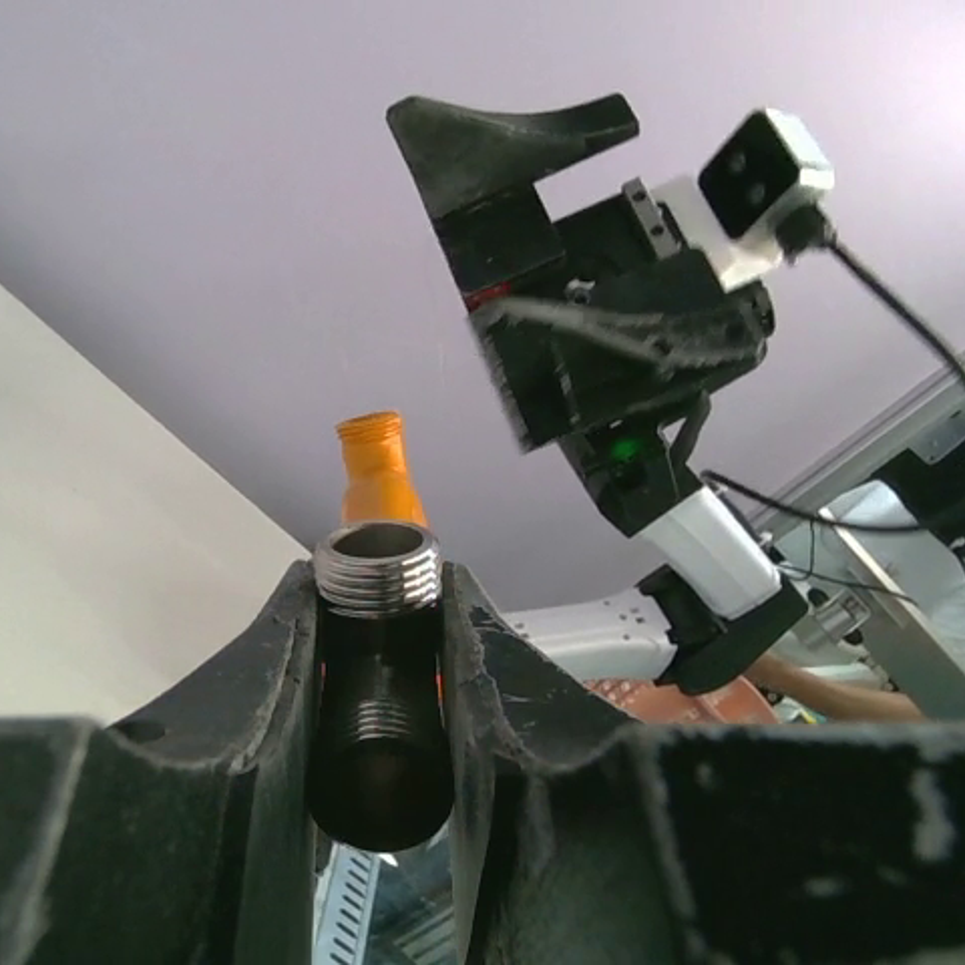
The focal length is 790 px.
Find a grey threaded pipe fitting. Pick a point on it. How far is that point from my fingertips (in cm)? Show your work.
Where the fingertips would meet: pixel (384, 581), depth ≈ 14.9 cm
Grey threaded pipe fitting: pixel (374, 561), depth ≈ 12.3 cm
Ahead = object depth - fingertip depth = 12.3 - 14.9 = -2.6 cm
Right of the fingertips ≈ -0.1 cm
Down from the fingertips ≈ -0.6 cm
Distance = sqrt(ahead^2 + right^2 + down^2) = sqrt((-2.6)^2 + (-0.1)^2 + (-0.6)^2) = 2.7 cm
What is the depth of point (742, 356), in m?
0.303
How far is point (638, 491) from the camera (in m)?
0.439
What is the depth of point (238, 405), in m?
0.853
